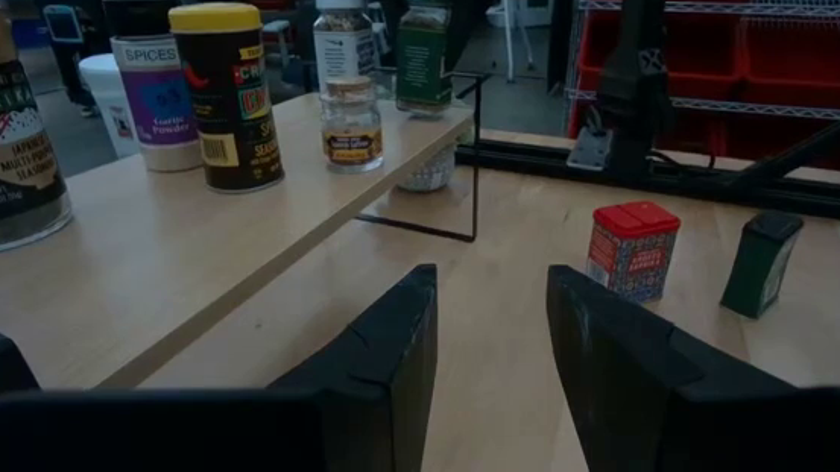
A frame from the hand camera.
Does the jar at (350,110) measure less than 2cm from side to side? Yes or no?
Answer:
no
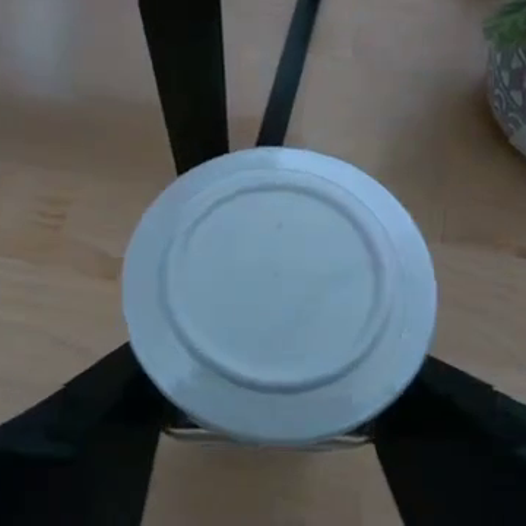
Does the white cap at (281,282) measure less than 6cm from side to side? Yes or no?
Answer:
yes
